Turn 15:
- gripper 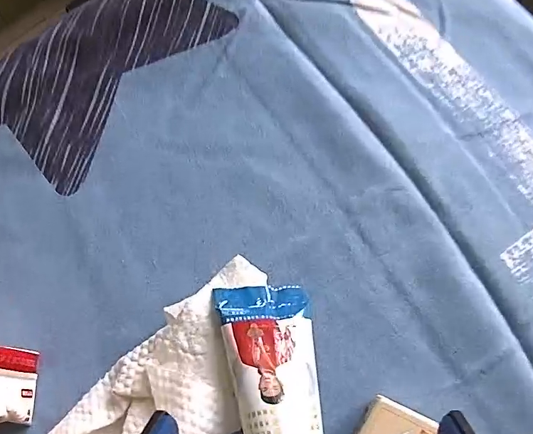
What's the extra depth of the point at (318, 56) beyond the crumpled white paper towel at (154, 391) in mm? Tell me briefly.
84 mm farther.

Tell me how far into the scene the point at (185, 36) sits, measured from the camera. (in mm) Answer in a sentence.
The camera is 251 mm from the point at (185, 36).

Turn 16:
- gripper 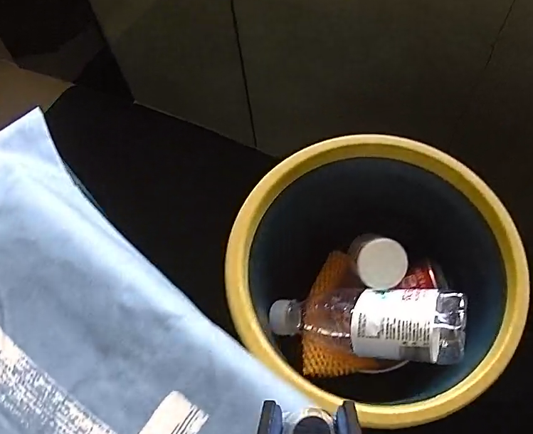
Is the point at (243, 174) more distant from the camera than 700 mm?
yes

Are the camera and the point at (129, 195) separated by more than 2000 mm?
no

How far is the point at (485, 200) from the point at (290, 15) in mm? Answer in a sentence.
It's about 453 mm.

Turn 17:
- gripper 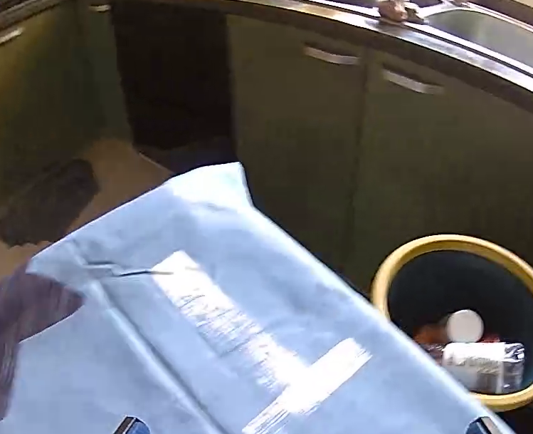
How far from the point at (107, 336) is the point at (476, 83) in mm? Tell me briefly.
~649 mm

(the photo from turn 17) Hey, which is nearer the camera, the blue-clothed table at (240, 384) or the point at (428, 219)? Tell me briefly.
The blue-clothed table at (240, 384), I think.

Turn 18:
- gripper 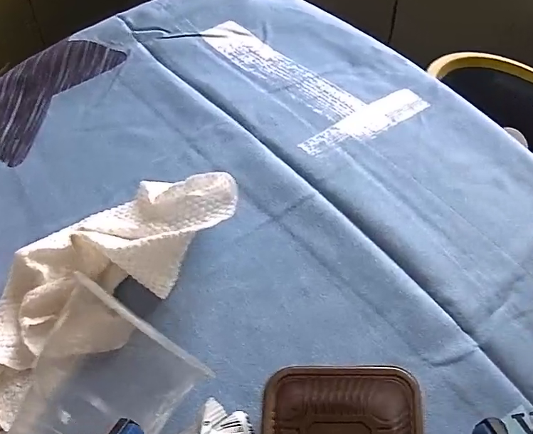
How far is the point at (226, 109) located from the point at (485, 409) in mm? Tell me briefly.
Close to 269 mm.

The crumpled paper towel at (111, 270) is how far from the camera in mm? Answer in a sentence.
That's 230 mm.

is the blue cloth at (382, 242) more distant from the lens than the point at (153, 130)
no

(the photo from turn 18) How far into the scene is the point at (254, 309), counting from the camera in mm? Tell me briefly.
About 229 mm from the camera.

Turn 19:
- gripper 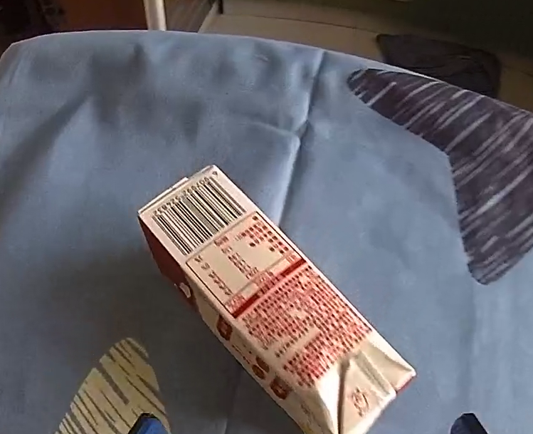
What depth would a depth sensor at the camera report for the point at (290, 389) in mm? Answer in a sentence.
Its depth is about 136 mm.

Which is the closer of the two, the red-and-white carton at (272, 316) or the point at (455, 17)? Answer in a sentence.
I'd say the red-and-white carton at (272, 316).

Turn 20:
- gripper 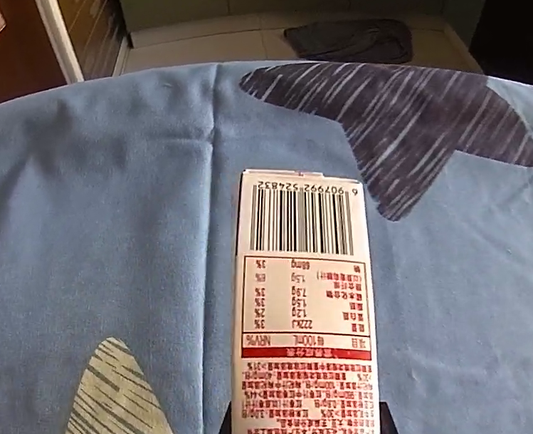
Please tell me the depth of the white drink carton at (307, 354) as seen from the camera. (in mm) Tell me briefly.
93 mm, roughly.

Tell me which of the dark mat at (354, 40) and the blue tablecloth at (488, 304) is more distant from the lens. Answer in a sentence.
The dark mat is further.

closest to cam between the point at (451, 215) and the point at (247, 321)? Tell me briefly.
The point at (247, 321), by the look of it.

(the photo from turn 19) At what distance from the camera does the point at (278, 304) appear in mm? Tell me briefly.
Looks like 144 mm.

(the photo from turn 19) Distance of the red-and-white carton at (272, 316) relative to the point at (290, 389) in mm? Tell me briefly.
approx 25 mm

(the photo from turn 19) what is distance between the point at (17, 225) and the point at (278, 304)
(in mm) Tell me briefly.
Around 172 mm.

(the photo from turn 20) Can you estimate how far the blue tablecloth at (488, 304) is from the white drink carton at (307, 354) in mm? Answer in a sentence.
It comes to 179 mm.

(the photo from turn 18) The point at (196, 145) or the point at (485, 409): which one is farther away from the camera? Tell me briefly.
Probably the point at (196, 145).

